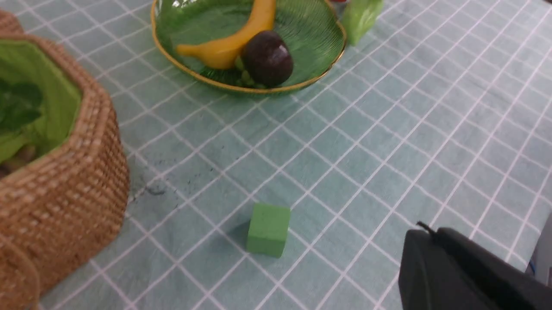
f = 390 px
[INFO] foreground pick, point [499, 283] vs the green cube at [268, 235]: point [499, 283]
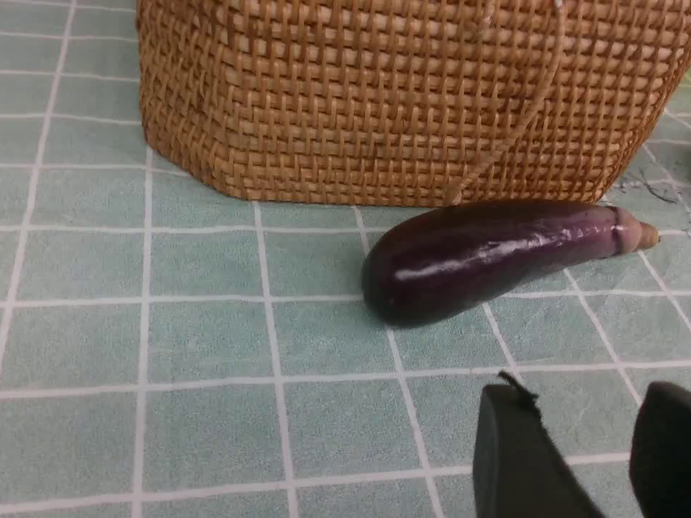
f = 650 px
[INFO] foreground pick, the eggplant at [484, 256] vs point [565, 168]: eggplant at [484, 256]
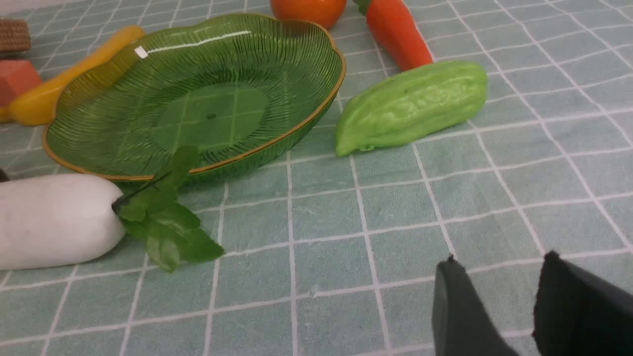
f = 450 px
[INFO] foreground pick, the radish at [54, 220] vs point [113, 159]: radish at [54, 220]
